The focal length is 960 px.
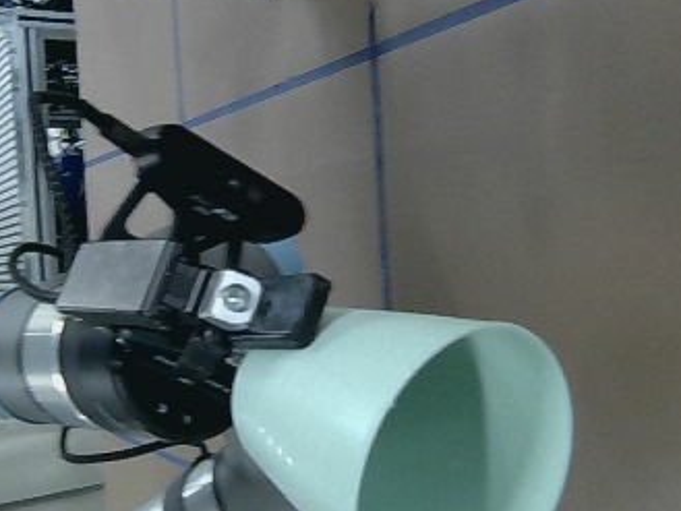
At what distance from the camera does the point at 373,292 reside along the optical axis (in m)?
0.766

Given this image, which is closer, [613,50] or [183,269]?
[183,269]

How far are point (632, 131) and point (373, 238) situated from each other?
0.270m

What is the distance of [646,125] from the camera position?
52.5cm

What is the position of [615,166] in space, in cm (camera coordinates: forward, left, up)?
(54.5, -15.3, 4.9)

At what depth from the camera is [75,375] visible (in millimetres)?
484

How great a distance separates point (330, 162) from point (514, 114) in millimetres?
232

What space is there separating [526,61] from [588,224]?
0.113m

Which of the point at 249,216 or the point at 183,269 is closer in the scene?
the point at 183,269

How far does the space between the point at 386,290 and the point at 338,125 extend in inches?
5.91

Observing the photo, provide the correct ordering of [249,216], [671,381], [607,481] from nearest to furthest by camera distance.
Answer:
[249,216] < [671,381] < [607,481]

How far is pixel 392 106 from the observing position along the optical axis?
0.732 meters

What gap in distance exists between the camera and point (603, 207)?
0.553 meters

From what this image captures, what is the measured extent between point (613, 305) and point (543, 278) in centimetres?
5.9

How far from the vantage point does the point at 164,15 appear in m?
1.129

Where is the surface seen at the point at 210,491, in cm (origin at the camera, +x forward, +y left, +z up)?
(50.0, 6.9, -12.5)

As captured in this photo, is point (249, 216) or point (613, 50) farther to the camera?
point (613, 50)

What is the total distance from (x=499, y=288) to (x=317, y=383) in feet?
0.996

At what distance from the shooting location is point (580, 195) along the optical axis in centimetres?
56.9

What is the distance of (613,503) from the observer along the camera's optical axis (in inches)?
21.85

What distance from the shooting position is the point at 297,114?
2.823ft

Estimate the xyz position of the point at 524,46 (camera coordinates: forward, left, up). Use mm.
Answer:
(604, -113, 129)

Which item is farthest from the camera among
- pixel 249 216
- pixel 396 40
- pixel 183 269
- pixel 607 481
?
pixel 396 40
